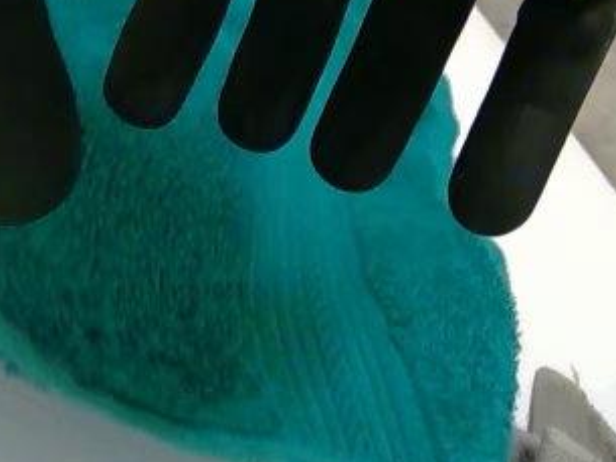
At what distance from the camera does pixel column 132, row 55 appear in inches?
5.2 inches
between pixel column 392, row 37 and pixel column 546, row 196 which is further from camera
Pixel column 546, row 196
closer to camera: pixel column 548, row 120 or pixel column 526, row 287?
Pixel column 548, row 120
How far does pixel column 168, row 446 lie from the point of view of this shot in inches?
6.3 inches
